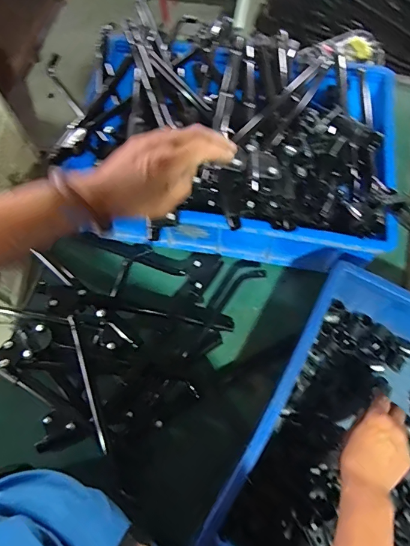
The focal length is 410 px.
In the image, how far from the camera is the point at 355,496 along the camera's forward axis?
0.46m

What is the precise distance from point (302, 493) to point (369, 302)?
29.0 centimetres

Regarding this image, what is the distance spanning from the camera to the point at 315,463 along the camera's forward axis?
61.9 cm

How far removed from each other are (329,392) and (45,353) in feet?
1.45

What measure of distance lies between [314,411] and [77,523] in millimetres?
361

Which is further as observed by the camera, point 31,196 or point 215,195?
point 215,195

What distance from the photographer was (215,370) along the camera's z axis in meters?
0.67

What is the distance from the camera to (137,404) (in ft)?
2.10

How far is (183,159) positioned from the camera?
37.5cm

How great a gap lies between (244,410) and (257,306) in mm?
169

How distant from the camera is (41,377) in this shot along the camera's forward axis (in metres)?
0.65

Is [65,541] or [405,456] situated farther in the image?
[405,456]

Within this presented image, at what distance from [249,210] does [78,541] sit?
42.0 cm

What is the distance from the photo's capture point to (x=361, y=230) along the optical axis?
1.926 ft

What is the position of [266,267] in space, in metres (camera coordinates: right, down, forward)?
(0.110, -0.011, 0.740)

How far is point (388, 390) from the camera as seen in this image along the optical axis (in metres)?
0.65

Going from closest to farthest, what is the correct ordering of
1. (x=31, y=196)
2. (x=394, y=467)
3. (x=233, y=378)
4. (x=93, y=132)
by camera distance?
(x=31, y=196), (x=394, y=467), (x=93, y=132), (x=233, y=378)

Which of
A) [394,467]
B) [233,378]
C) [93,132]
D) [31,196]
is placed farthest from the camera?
[233,378]

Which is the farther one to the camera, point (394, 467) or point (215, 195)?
point (215, 195)

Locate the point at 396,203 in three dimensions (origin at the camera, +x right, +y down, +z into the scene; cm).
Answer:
(25.1, -9.2, 52.8)

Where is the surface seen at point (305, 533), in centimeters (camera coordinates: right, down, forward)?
(13.2, 34.0, 57.0)

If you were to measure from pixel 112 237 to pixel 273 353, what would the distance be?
1.127 ft

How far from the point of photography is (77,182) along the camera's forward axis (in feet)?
1.30
